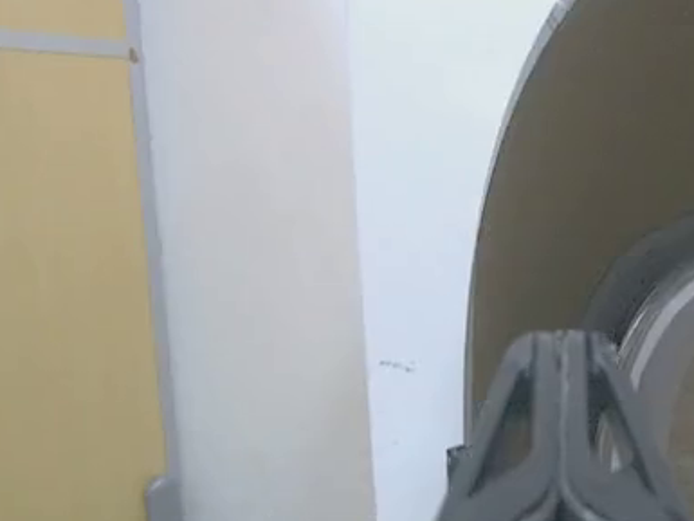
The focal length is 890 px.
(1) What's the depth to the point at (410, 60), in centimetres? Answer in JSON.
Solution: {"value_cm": 45.3}
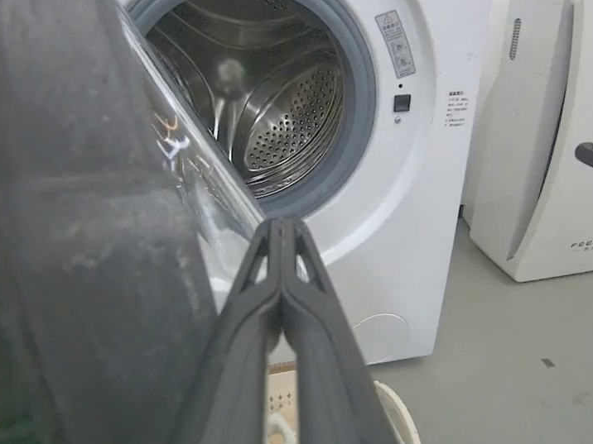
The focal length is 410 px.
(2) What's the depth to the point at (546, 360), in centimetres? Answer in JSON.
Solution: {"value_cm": 75.1}
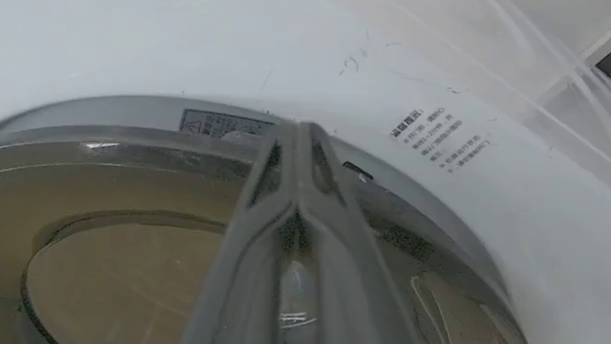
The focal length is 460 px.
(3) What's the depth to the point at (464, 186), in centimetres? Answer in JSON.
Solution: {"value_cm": 27.8}
